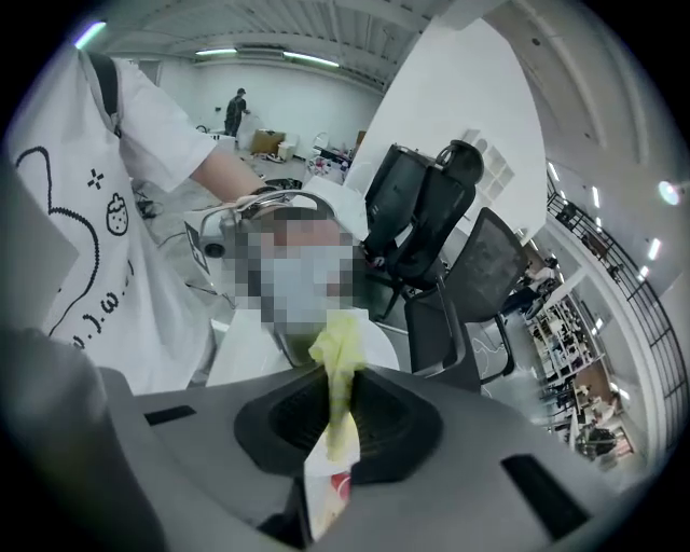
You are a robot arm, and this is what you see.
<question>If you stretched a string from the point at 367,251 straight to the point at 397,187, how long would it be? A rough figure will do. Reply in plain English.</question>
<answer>The Euclidean distance from the point at 367,251 to the point at 397,187 measures 0.61 meters.</answer>
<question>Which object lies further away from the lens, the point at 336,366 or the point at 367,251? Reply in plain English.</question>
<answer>Comparing how far the point at 336,366 and the point at 367,251 are from the camera, the farther is the point at 367,251.</answer>
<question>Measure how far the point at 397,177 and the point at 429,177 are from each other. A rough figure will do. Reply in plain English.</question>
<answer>From the point at 397,177 to the point at 429,177 it is 0.45 meters.</answer>
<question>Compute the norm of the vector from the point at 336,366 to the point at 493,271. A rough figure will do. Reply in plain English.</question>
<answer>Taking depth into account, the point at 336,366 and the point at 493,271 are 0.85 meters apart.</answer>
